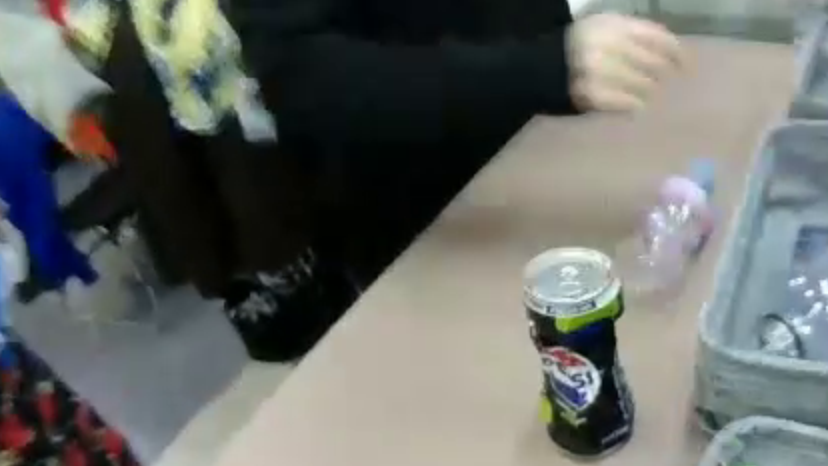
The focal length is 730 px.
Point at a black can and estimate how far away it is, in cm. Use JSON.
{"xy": [575, 297], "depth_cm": 39.6}
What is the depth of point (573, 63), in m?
0.58
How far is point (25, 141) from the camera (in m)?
1.84
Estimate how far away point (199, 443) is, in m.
1.68
